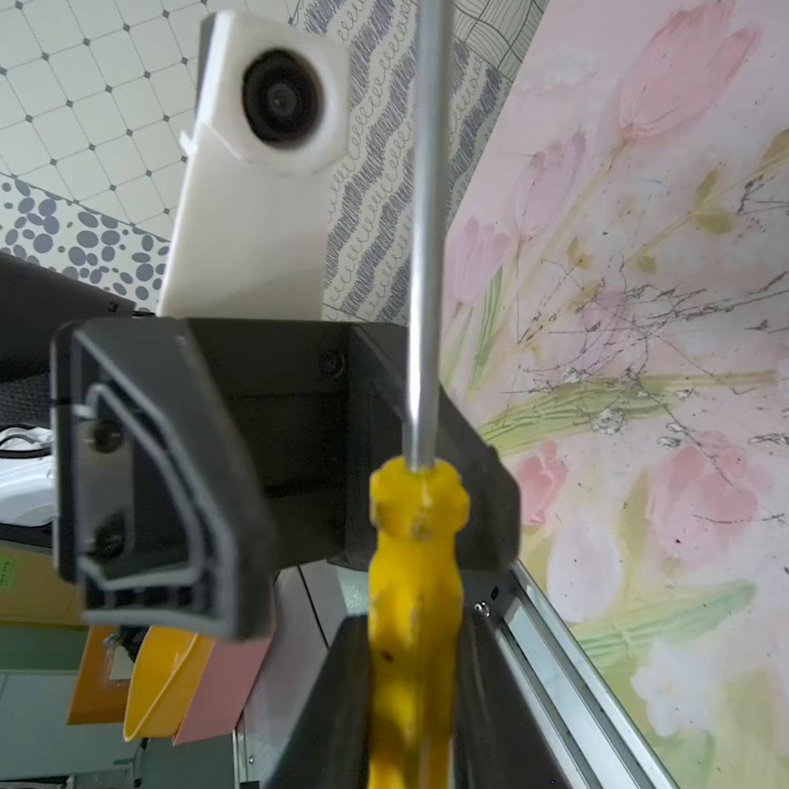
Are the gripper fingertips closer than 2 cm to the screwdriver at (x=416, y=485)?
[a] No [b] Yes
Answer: a
